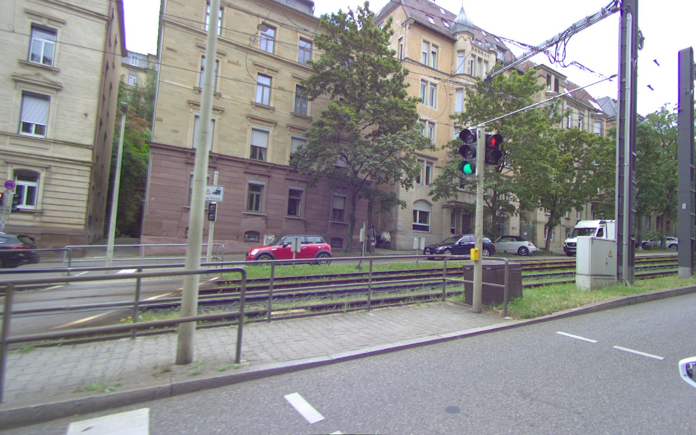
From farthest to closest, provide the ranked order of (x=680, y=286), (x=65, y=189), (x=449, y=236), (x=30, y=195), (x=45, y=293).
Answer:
(x=449, y=236) > (x=30, y=195) > (x=65, y=189) > (x=680, y=286) > (x=45, y=293)

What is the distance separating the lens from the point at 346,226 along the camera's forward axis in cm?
2232

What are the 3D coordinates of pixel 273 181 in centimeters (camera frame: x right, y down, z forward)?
(-507, -246, 2329)

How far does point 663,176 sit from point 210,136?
151 feet

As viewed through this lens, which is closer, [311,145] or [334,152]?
[311,145]

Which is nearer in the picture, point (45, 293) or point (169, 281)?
point (45, 293)

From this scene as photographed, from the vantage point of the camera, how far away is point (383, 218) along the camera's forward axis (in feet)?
99.4

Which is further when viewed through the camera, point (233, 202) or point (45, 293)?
point (233, 202)

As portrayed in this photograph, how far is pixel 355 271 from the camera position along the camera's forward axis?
12337 millimetres

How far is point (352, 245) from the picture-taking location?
26.2m

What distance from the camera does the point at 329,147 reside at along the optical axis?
18256 mm

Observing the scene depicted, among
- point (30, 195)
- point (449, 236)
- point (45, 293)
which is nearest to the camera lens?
point (45, 293)

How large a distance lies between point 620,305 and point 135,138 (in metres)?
39.0

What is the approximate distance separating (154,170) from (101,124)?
22.0 ft

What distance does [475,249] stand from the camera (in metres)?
6.15

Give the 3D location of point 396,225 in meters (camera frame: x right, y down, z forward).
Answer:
(3.64, 0.43, 28.49)

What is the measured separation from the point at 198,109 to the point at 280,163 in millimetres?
19996

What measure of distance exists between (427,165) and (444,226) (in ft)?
17.4

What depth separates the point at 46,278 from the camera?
10141mm

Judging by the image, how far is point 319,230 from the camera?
81.8 feet

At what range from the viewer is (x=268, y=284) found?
933 cm

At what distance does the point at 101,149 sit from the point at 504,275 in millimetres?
27279

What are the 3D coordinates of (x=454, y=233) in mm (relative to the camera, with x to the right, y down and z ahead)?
(9238, 1111, 31748)
